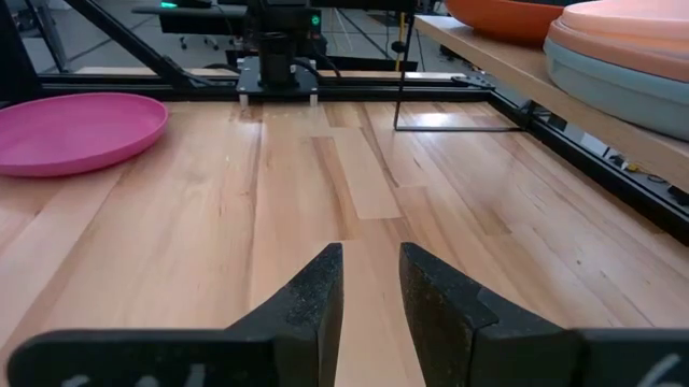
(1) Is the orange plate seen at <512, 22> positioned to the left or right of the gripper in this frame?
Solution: right
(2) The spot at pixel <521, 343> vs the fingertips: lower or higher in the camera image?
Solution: lower
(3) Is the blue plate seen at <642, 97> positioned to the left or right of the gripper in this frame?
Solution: right
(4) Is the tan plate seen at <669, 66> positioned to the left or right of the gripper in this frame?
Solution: right
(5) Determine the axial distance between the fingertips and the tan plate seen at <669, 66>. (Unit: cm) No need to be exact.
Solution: 4
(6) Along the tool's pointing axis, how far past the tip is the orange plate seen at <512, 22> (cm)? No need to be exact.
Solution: 20
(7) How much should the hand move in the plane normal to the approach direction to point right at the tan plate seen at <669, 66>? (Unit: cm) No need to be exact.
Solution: 11 right, then 6 up
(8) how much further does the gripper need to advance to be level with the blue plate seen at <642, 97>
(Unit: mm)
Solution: 50
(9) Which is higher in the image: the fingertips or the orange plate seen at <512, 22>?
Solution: the orange plate seen at <512, 22>
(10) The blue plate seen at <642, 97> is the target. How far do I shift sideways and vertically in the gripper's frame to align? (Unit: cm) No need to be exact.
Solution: 11 right, then 4 up
